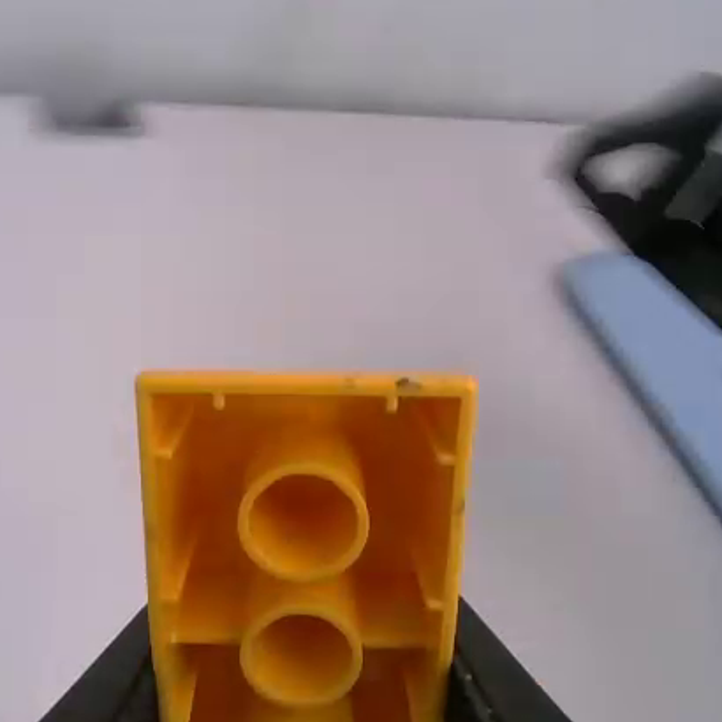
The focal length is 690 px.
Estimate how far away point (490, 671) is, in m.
0.07
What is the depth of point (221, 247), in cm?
41.9
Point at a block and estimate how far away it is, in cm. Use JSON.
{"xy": [307, 493], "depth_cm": 8.0}
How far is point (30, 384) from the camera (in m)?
0.31
